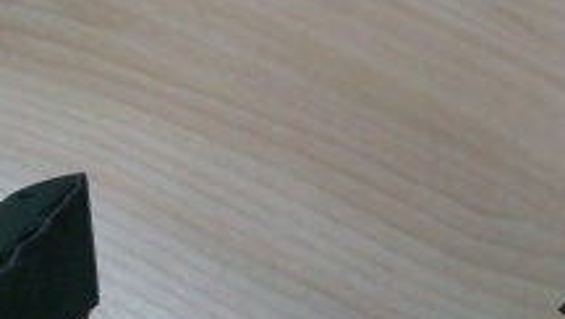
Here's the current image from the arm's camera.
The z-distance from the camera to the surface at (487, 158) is 19 cm.
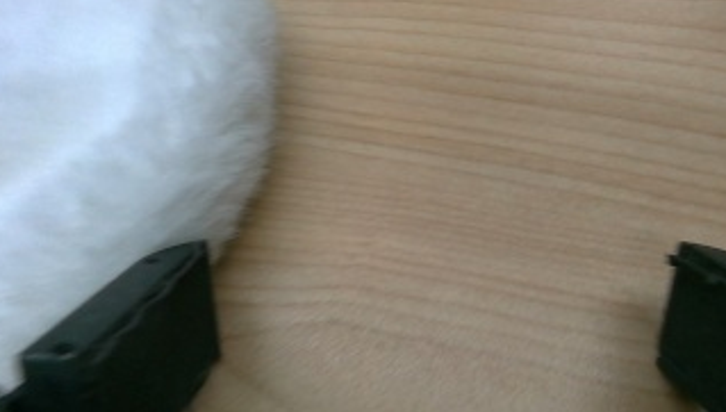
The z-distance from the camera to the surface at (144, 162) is 10 cm.
